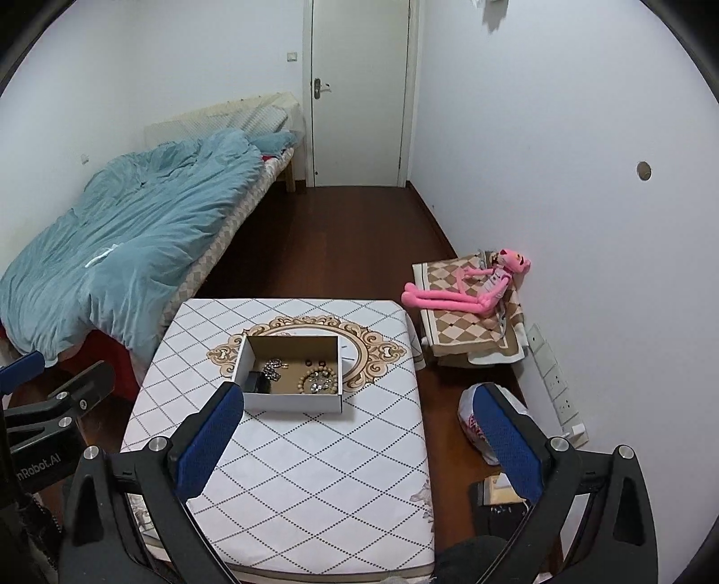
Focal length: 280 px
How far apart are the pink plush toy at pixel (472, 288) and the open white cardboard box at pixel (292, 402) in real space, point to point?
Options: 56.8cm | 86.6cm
86.6cm

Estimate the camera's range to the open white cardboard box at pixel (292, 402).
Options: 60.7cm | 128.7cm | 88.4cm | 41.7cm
41.7cm

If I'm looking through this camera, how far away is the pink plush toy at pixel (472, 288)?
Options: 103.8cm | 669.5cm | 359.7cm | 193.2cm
103.8cm

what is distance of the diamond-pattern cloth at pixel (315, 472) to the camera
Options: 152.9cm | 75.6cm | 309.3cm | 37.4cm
37.4cm

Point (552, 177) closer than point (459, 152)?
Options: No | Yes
Yes

